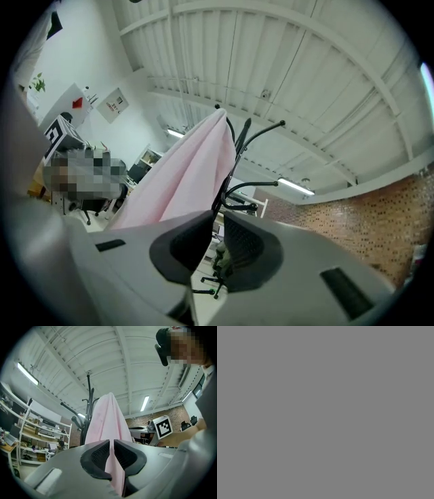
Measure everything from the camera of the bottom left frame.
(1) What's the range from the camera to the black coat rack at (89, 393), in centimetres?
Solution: From the lens, the black coat rack at (89, 393) is about 37.2 cm away.
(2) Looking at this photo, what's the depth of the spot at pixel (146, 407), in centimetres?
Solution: The camera sees the spot at pixel (146, 407) at a depth of 287.3 cm.
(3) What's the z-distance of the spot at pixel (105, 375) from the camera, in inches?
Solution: The estimated depth of the spot at pixel (105, 375) from the camera is 51.3 in.
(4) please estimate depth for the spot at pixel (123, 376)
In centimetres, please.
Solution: The spot at pixel (123, 376) sits 134.0 cm from the camera.
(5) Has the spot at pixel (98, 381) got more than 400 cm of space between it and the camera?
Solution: No.
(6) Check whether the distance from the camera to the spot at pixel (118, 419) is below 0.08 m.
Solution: No.
